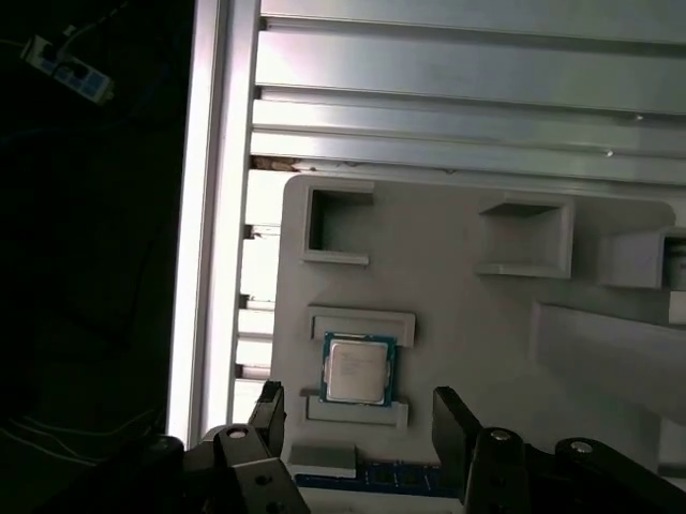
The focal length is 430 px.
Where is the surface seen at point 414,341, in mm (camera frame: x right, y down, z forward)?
(40, 42, 234)

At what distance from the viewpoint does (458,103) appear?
24.2cm

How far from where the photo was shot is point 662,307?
0.770 feet

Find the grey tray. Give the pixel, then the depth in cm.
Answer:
[461,322], 23.4 cm

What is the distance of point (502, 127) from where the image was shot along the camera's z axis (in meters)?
0.24

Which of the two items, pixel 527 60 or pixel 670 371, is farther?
pixel 527 60

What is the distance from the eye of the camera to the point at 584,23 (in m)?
0.24

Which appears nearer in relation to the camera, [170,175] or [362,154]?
[362,154]

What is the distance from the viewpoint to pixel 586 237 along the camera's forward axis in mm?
234

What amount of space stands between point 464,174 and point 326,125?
0.08 m

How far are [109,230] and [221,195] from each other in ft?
3.27

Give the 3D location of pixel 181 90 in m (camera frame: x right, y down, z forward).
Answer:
(-0.410, -0.451, 1.086)

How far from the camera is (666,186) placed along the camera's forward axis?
23.9 centimetres

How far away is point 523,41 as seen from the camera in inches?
9.45

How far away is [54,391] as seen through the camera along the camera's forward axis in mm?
1096

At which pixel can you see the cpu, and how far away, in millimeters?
(359, 369), 221 millimeters

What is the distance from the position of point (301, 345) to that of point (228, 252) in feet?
0.22

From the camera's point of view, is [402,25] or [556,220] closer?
[556,220]

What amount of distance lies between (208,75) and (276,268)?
117 millimetres
